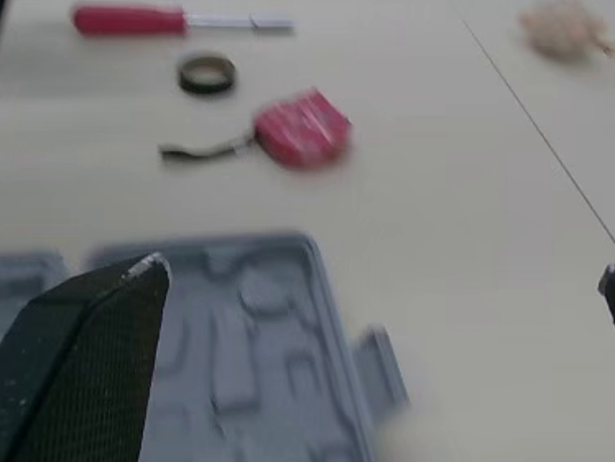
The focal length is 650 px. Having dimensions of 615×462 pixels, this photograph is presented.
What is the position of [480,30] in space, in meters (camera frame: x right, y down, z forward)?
(0.159, -0.184, 0.583)

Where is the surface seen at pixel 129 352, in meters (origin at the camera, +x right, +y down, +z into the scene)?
(-0.023, 0.016, 0.084)

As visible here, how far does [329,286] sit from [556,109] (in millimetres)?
290

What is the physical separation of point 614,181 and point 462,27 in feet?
0.71

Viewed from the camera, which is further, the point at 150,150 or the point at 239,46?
the point at 239,46

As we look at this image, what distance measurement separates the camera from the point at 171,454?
0.27 m

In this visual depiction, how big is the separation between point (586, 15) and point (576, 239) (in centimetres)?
22.5

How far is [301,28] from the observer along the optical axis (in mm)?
550

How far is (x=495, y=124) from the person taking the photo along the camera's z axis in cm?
48.3

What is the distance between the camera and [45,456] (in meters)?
0.06

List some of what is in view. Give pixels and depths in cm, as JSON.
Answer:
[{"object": "case", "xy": [226, 397], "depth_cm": 28.5}]

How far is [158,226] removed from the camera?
0.38 meters

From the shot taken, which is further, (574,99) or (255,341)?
(574,99)

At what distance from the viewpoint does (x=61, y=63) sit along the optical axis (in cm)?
48.7

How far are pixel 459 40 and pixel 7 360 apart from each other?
559mm

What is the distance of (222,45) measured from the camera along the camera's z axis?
0.52 m

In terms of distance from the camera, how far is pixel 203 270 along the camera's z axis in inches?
13.50

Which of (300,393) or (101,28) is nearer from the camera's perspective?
(300,393)
